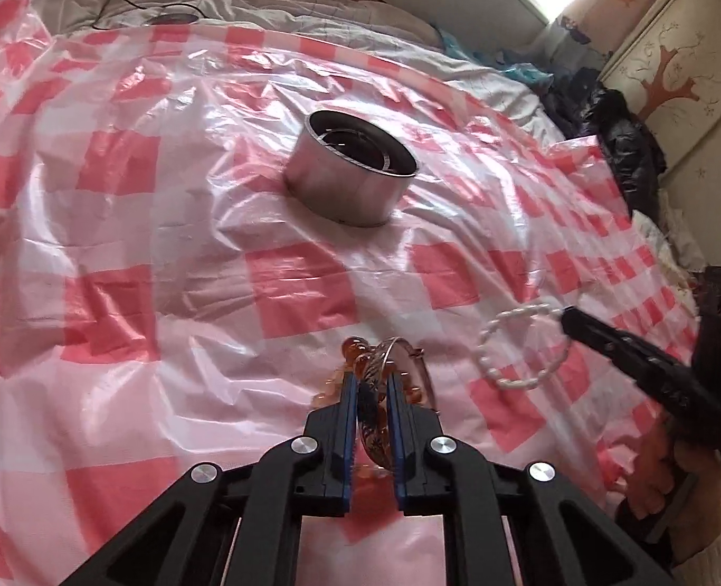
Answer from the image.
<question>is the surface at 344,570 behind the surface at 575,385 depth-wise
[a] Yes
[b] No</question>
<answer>[b] No</answer>
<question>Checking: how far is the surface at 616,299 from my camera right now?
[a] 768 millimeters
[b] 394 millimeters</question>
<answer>[b] 394 millimeters</answer>
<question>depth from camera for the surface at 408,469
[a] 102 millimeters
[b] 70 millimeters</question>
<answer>[b] 70 millimeters</answer>
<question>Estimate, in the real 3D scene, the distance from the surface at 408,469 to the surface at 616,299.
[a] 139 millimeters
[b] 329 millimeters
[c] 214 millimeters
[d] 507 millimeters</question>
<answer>[d] 507 millimeters</answer>
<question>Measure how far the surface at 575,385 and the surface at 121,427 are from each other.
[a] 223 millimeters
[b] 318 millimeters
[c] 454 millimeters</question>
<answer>[b] 318 millimeters</answer>
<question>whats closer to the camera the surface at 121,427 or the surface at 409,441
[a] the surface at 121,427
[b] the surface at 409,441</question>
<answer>[b] the surface at 409,441</answer>
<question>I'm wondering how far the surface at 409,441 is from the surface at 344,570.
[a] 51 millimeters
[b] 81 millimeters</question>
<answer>[b] 81 millimeters</answer>
